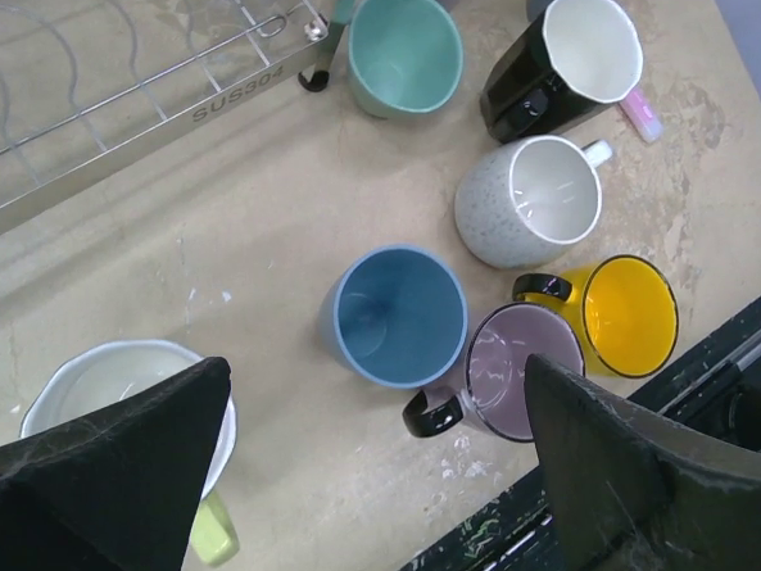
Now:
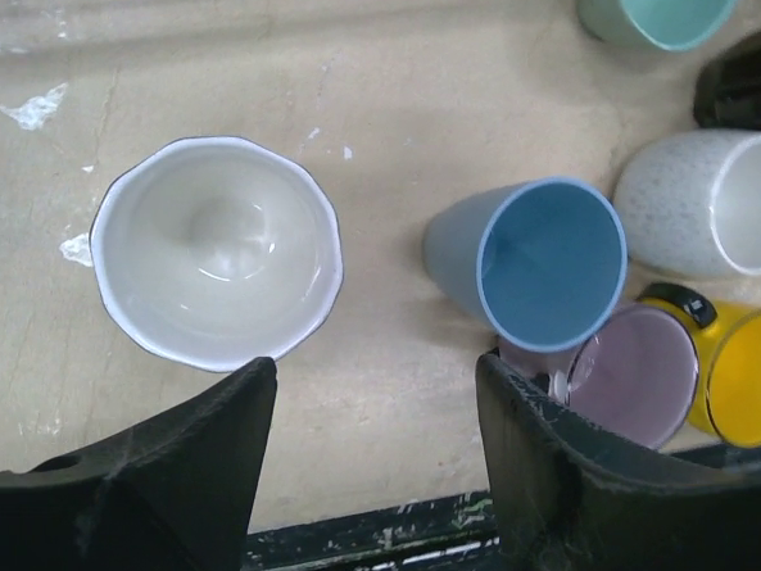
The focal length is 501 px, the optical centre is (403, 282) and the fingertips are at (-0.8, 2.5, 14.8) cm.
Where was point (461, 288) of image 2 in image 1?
[346, 363]
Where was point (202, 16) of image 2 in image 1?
[62, 249]
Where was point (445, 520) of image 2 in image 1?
[459, 556]
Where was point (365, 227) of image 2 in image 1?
[268, 346]
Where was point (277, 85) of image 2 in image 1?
[146, 271]
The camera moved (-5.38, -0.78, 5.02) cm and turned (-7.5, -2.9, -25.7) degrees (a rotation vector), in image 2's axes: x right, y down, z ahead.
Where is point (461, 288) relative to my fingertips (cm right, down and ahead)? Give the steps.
In image 1: (346, 363)
Lens distortion: small
Without the rotation = (346, 363) rotated by (7.5, 2.9, 25.7) degrees = (357, 272)
Parallax in x = 357 - 461 = -104 px
Pixels from centre = 357 - 403 = -46 px
Depth = (focal length × move right - pixels from centre × move ahead) / parallax = (501 × (-5.38) - (-46) × 5.02) / (-104) = (-2695.38 - (-230.92)) / (-104) = -2464.46 / (-104) = 23.7 cm
Right of the camera = (x - centre x) × depth / focal length = (461 - 403) × 23.7 / 501 = 2.7 cm
Down from the camera = (y - centre y) × depth / focal length = (288 - 282) × 23.7 / 501 = 0.3 cm
Offset = (right, down, depth) - fingertips = (2.7, 0.3, 23.7) - (-0.8, 2.5, 14.8) = (3.5, -2.2, 8.9) cm
Would closing now pinch that exact spot? no
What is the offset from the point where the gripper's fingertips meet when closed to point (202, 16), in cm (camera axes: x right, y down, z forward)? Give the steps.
In image 1: (62, 249)
Lens distortion: small
Without the rotation = (62, 249) rotated by (7.5, 2.9, 25.7) degrees = (148, 45)
Parallax in x = 148 - 202 = -54 px
Pixels from centre = 148 - 403 = -255 px
Depth = (focal length × move right - pixels from centre × move ahead) / parallax = (501 × (-5.38) - (-255) × 5.02) / (-54) = (-2695.38 - (-1280.1)) / (-54) = -1415.28 / (-54) = 26.2 cm
Right of the camera ≈ -10.7 cm
Down from the camera ≈ -14.1 cm
Offset = (right, down, depth) - fingertips = (-10.7, -14.1, 26.2) - (-0.8, 2.5, 14.8) = (-9.9, -16.6, 11.4) cm
Would closing now pinch that exact spot? no
